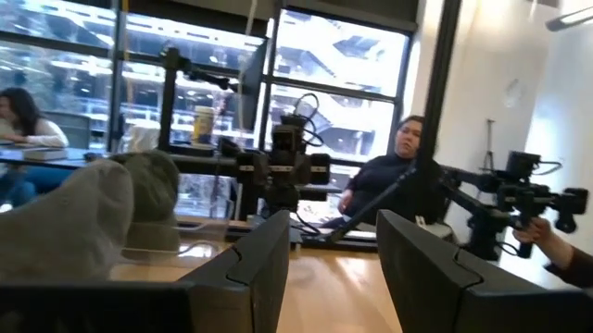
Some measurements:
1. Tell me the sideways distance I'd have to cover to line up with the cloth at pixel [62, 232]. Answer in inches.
9.3 inches left.
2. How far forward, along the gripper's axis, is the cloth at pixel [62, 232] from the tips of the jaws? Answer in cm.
14.7 centimeters along the approach axis.
